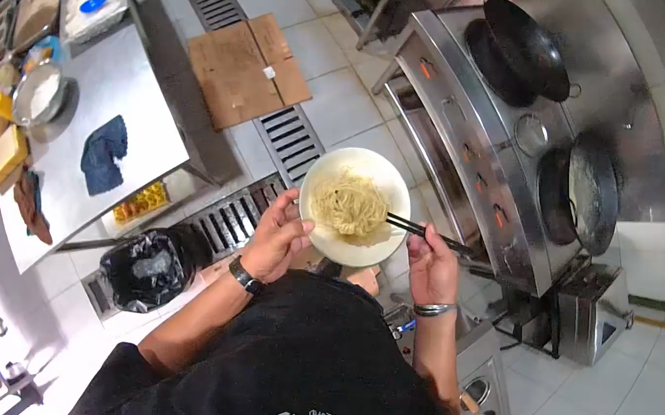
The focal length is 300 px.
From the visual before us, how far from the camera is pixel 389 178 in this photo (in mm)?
469

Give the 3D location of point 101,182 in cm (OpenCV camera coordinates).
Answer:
(-57.5, -7.7, 59.5)

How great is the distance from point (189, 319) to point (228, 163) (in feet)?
3.703

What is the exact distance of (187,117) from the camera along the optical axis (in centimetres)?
137.0

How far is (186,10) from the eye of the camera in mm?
1295

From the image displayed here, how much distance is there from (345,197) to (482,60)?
0.953 meters

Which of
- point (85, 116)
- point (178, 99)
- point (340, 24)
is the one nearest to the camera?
point (85, 116)

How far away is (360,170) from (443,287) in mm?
217

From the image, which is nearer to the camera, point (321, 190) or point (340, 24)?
point (321, 190)

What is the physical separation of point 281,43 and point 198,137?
690 millimetres

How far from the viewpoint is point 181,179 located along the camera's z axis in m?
1.227

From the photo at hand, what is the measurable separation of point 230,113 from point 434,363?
1.393 m

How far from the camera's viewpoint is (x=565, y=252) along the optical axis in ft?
3.193

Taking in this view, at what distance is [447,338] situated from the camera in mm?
401

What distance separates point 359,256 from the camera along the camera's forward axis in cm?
45.3

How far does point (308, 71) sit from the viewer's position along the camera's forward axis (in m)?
1.493

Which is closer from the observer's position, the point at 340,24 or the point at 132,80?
the point at 132,80

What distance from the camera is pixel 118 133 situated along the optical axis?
612mm

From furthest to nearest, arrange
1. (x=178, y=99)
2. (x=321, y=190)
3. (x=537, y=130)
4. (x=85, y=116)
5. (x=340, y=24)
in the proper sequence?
(x=340, y=24)
(x=178, y=99)
(x=537, y=130)
(x=85, y=116)
(x=321, y=190)

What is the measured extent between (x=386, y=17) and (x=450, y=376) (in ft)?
4.838

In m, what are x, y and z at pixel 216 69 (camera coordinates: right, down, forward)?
(-0.587, -0.740, 1.384)

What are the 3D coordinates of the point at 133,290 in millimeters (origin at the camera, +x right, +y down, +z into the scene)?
(-798, 329, 988)

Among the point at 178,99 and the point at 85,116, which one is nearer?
the point at 85,116
